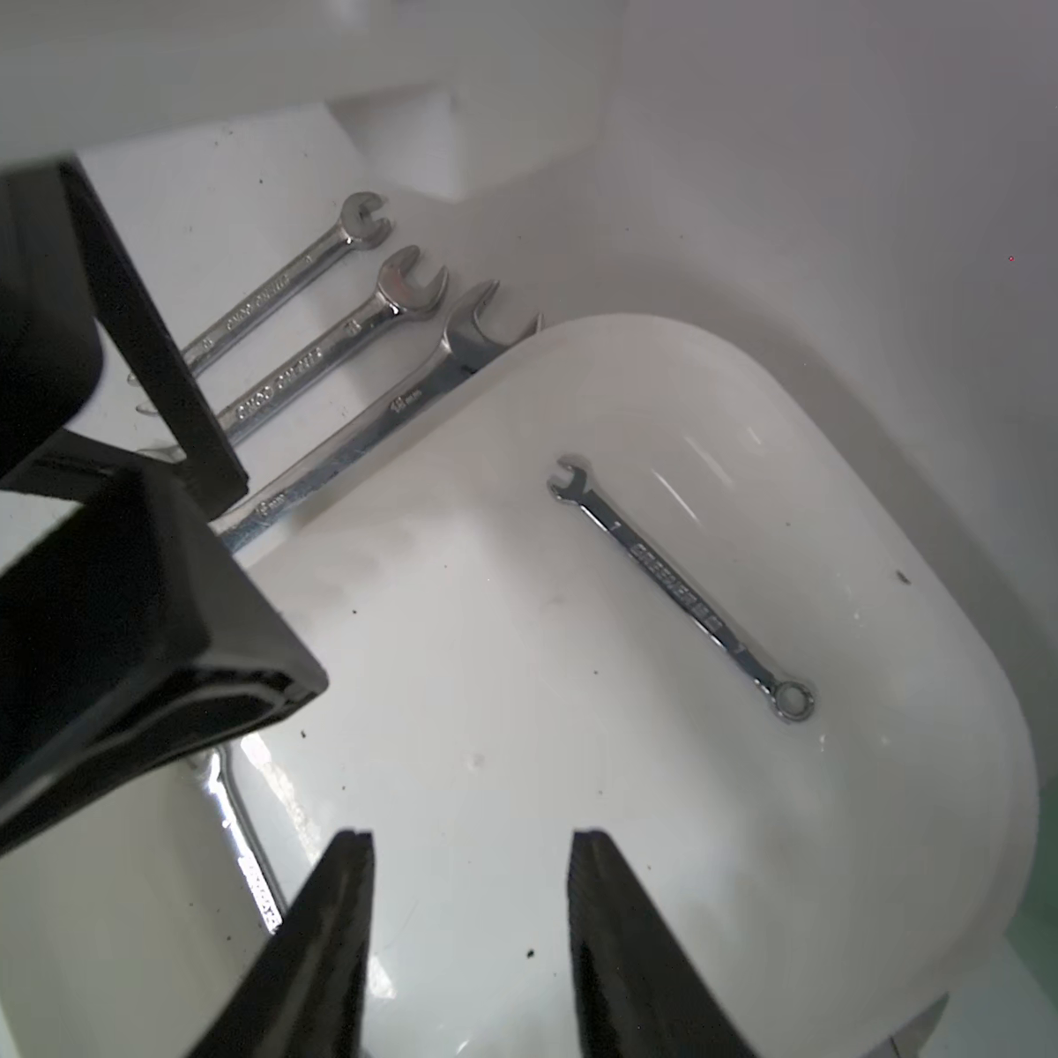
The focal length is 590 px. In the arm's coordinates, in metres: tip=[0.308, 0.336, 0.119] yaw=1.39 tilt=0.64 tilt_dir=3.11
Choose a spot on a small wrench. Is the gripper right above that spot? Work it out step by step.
Small wrench: pixel (357, 233)
Spot straight below the gripper: (488, 745)
Gap right in the picture ~ -0.051 m
Gap up in the picture ~ 0.180 m
Picture right, in the arm's axes = (cos(yaw), sin(yaw)) = (cos(1.39), sin(1.39)) = (0.180, 0.984)
Picture up, in the arm's axes = (-sin(yaw), cos(yaw)) = (-0.984, 0.180)
Move = gap right * picture right + gap up * picture up = -0.051 * (0.180, 0.984) + 0.180 * (-0.984, 0.180) = (-0.186, -0.018) m
Goal = tip + move = (0.308, 0.336) + (-0.186, -0.018) = (0.122, 0.318) m
Distance to move = sqrt((-0.186)**2 + (-0.018)**2) = 0.187 m
Lined up (within 0.02 m)? 0.187 >= 0.02, so no
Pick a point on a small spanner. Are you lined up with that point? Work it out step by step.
Small spanner: pixel (398, 302)
Spot straight below the gripper: (488, 745)
Gap right in the picture ~ -0.035 m
Gap up in the picture ~ 0.151 m
Picture right, in the arm's axes = (cos(yaw), sin(yaw)) = (cos(1.39), sin(1.39)) = (0.180, 0.984)
Picture up, in the arm's axes = (-sin(yaw), cos(yaw)) = (-0.984, 0.180)
Move = gap right * picture right + gap up * picture up = -0.035 * (0.180, 0.984) + 0.151 * (-0.984, 0.180) = (-0.155, -0.007) m
Goal = tip + move = (0.308, 0.336) + (-0.155, -0.007) = (0.153, 0.329) m
Distance to move = sqrt((-0.155)**2 + (-0.007)**2) = 0.155 m
Lined up (within 0.02 m)? 0.155 >= 0.02, so no
